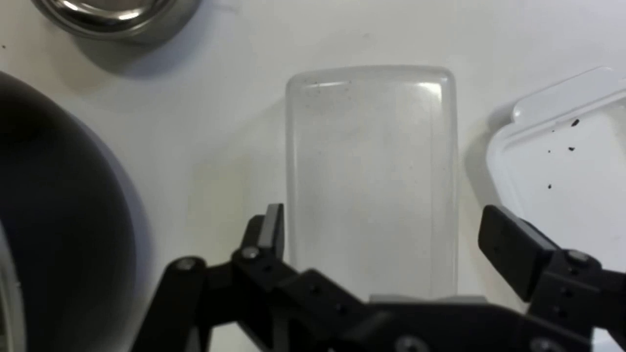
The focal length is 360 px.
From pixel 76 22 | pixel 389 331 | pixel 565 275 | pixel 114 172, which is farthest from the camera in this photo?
pixel 114 172

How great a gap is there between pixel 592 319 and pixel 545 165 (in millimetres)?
154

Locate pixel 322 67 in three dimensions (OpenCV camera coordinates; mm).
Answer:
(5, -71, 232)

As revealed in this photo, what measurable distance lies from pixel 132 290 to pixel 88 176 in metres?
0.091

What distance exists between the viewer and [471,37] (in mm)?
221

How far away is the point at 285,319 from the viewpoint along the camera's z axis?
0.095 meters

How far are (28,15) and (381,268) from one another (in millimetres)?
294

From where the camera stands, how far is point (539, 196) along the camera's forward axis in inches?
8.51

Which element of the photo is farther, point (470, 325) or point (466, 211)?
point (466, 211)

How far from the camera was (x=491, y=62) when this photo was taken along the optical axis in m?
0.221

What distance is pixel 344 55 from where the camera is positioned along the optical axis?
0.755 feet

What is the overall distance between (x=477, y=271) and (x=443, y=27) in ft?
0.516

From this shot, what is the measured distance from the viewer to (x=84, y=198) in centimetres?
19.9

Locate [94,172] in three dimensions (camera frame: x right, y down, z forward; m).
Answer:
(-0.136, -0.003, 0.222)

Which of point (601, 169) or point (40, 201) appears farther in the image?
point (601, 169)

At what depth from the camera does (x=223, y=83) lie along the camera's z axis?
0.786 ft

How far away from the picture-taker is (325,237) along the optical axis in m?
0.230

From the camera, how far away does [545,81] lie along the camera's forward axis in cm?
21.9

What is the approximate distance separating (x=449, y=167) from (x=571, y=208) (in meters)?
0.075

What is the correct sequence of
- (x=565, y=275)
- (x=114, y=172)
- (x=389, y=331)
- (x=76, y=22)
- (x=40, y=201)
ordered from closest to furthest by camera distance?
1. (x=389, y=331)
2. (x=565, y=275)
3. (x=40, y=201)
4. (x=76, y=22)
5. (x=114, y=172)

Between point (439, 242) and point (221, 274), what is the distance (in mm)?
159

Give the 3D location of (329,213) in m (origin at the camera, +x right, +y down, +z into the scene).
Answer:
(0.010, 0.023, 0.229)

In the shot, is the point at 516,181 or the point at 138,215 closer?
the point at 516,181
